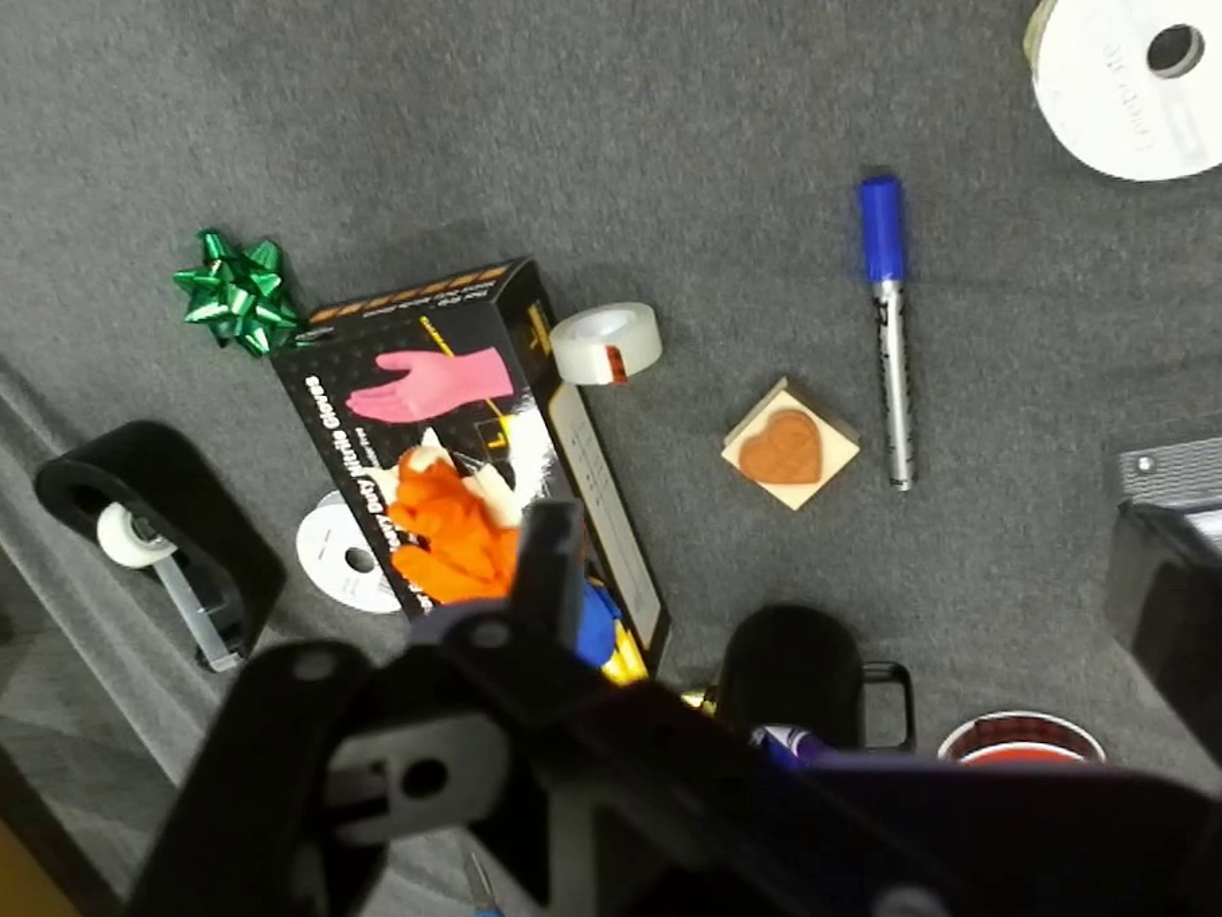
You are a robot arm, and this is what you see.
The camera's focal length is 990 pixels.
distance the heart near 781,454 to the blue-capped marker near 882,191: 0.146 m
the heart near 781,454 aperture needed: 0.041 m
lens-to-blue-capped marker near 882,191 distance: 0.439 m
